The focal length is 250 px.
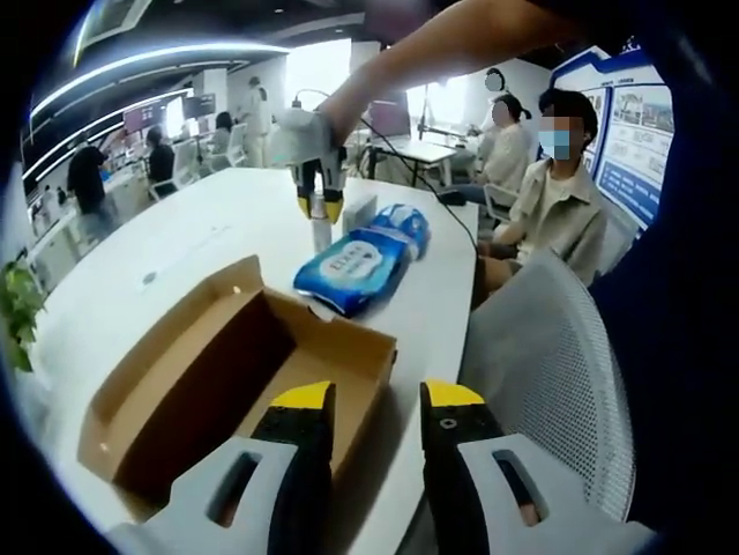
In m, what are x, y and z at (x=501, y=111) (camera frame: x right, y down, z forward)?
(0.881, -1.173, 1.289)

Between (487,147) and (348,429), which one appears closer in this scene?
(348,429)

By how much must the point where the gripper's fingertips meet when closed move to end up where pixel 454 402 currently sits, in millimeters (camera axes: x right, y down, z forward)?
(33, 1, -38)

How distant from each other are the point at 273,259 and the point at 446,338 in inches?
13.14

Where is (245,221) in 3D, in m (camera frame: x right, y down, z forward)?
(-0.339, -0.138, 0.544)

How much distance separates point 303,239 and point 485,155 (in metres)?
1.807

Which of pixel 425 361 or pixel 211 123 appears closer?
pixel 425 361

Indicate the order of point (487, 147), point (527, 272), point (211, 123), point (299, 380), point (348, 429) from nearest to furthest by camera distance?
point (348, 429) → point (299, 380) → point (527, 272) → point (487, 147) → point (211, 123)

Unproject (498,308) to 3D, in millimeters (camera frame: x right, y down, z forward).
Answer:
(166, 45, 308)

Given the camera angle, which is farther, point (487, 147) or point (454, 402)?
point (487, 147)

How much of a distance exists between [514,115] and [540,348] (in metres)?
1.805

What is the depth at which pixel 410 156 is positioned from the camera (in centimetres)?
75.5

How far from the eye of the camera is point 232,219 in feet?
1.813

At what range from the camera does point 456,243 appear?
1.705 ft

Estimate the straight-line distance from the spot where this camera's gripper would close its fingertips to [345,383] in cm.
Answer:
15.6

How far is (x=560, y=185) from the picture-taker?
2.126 feet

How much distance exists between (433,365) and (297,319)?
6.86 inches

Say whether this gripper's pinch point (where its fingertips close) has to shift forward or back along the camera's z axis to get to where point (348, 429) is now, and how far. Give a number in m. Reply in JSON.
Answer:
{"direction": "forward", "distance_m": 0.091}

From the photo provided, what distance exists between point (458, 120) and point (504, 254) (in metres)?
3.736

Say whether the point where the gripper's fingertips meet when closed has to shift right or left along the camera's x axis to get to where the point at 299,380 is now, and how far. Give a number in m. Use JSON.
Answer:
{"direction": "left", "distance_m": 0.089}

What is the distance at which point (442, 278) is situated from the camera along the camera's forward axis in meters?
0.422

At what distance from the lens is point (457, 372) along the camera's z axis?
28.3 centimetres

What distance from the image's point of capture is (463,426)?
0.232ft

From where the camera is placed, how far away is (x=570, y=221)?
24.24 inches

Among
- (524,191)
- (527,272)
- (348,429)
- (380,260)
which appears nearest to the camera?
(348,429)

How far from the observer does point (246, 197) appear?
26.51 inches

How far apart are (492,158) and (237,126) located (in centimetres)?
290.9
